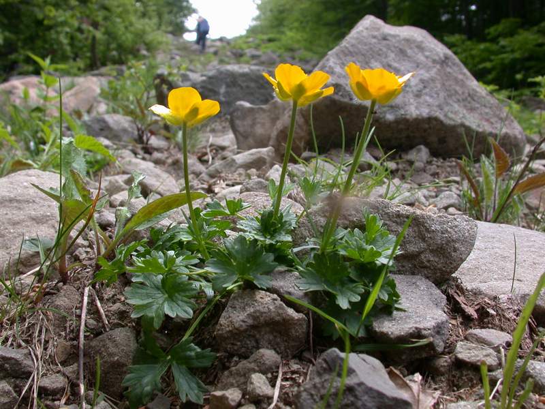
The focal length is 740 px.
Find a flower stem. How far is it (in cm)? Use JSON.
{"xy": [349, 177], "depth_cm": 34.3}
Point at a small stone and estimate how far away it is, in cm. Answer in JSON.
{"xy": [260, 325], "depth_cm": 35.3}
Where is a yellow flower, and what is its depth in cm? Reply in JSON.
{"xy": [298, 84], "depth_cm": 33.6}
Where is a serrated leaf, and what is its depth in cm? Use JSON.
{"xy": [159, 208], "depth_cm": 39.6}
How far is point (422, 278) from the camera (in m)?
0.394
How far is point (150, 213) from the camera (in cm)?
39.6
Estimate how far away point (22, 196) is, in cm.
49.3
